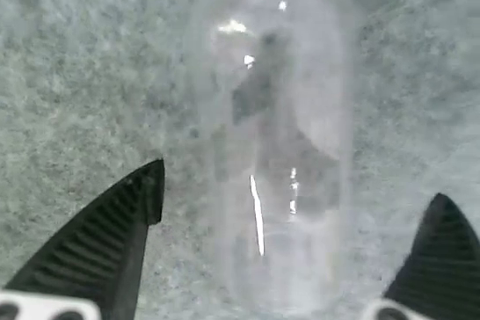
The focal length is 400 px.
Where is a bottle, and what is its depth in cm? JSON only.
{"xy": [273, 25], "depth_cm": 11.6}
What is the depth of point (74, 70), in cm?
12.2
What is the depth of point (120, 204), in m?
0.105
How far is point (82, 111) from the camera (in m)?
0.128
